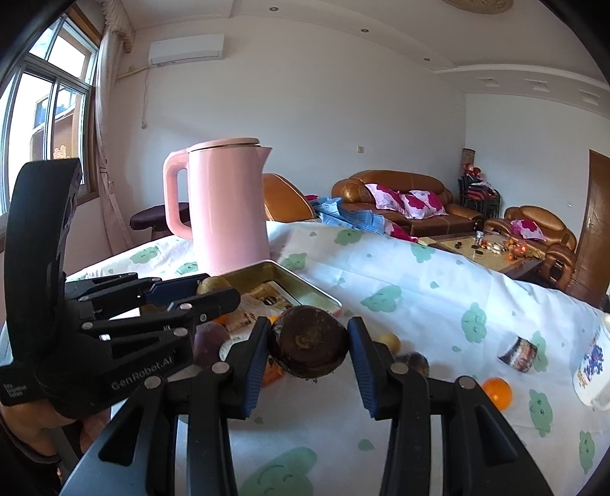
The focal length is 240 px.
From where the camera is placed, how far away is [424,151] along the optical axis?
299.5cm

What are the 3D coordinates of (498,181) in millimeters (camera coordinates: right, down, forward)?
(3270, -1408, 2843)

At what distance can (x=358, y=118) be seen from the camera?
97.41 inches

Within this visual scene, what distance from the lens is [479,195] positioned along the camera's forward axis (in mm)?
2876

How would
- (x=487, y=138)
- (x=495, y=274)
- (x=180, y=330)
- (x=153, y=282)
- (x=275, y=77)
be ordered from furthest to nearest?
(x=487, y=138), (x=275, y=77), (x=495, y=274), (x=153, y=282), (x=180, y=330)

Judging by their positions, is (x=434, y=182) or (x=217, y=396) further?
(x=434, y=182)

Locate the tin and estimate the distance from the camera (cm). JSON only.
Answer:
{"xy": [305, 284], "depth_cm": 28.7}

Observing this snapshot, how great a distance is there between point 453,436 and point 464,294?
307mm

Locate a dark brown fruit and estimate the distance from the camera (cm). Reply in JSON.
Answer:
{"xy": [309, 347], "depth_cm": 10.1}

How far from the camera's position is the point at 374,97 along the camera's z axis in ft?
7.94

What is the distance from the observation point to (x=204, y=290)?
0.511 feet

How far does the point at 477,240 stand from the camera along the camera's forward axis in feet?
4.81

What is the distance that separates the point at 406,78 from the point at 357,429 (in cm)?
394.3

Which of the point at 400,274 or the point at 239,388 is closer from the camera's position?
the point at 239,388

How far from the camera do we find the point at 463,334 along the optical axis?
0.825ft

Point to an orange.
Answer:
(496, 393)

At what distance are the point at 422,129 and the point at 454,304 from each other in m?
3.66

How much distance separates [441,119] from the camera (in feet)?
9.54

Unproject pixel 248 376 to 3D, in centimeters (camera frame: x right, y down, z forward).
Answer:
(-2.1, 4.1, 7.6)

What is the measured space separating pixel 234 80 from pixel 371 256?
2.53 m
